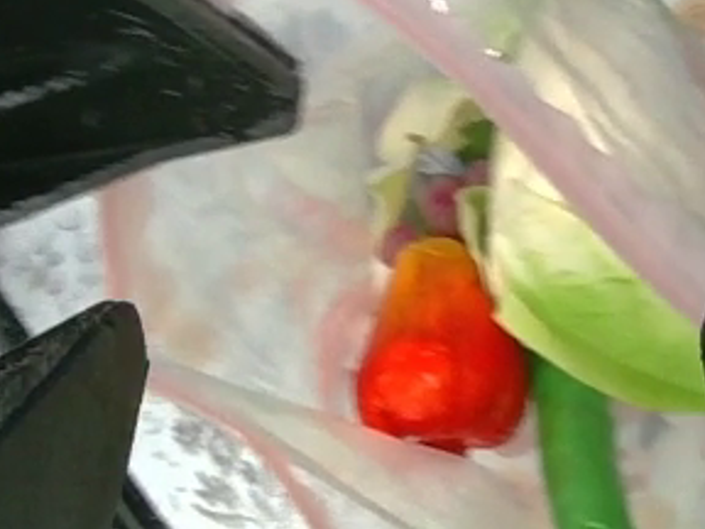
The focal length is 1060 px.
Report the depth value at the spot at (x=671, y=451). About 41.7 centimetres
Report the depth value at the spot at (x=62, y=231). About 57.3 centimetres
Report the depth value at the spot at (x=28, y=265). About 57.4 centimetres
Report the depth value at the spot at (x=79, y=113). About 18.6 centimetres
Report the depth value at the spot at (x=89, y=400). About 12.8 centimetres
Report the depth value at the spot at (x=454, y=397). About 32.6 centimetres
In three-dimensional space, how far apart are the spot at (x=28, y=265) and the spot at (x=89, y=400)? About 46.7 centimetres
